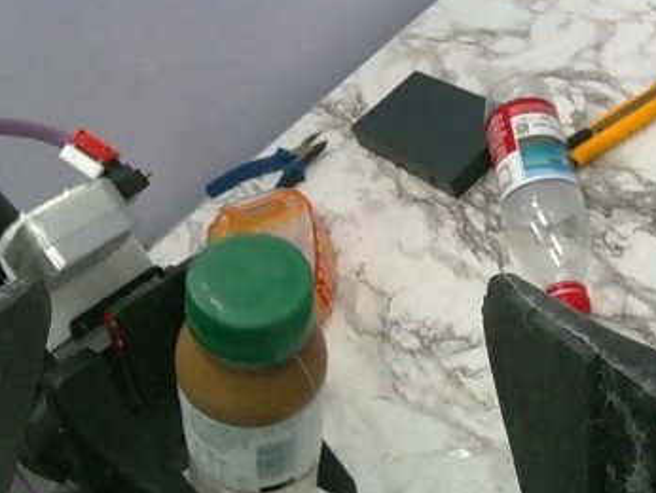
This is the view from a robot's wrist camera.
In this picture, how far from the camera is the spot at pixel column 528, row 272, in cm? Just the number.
60.4

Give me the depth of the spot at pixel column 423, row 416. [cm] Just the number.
57.3

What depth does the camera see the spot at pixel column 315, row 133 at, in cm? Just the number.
85.2

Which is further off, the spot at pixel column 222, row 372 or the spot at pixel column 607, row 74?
spot at pixel column 607, row 74

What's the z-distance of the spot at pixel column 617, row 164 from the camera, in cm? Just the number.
64.3

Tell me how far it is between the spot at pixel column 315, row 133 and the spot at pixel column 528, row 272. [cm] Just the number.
33.8

